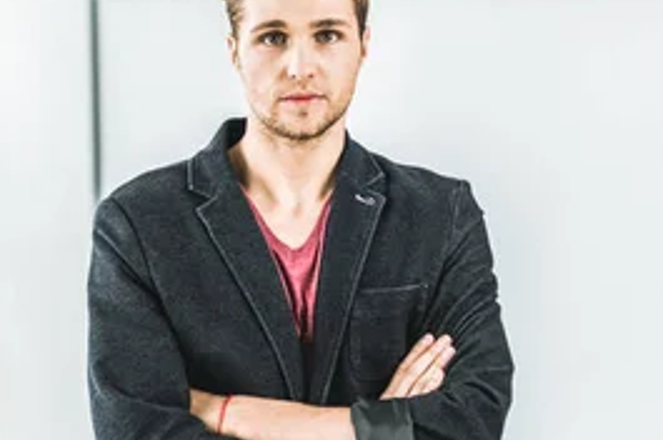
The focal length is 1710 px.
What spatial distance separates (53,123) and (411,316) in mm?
3101

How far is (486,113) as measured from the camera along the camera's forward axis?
4535mm

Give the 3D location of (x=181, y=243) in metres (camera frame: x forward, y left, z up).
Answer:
(1.69, 0.15, -0.02)

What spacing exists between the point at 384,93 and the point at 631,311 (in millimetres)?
871

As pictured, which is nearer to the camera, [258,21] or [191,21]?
[258,21]

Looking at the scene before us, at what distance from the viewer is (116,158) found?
177 inches

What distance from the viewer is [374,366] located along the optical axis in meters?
1.73

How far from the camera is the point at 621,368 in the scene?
4554 millimetres

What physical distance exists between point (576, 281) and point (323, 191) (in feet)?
9.38

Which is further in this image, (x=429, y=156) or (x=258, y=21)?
(x=429, y=156)

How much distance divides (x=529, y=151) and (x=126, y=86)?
107 centimetres

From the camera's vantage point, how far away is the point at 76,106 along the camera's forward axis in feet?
15.5

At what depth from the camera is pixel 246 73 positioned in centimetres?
171

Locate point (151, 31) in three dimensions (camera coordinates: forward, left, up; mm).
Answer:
(4496, 473, 495)

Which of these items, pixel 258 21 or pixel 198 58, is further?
pixel 198 58

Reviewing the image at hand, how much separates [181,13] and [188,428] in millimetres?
2933

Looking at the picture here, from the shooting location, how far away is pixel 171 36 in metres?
4.49

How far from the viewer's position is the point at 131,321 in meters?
1.69

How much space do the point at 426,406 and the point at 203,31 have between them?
291cm

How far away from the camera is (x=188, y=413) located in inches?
66.0

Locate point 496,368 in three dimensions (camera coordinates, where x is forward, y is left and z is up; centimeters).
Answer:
(177, -17, -15)
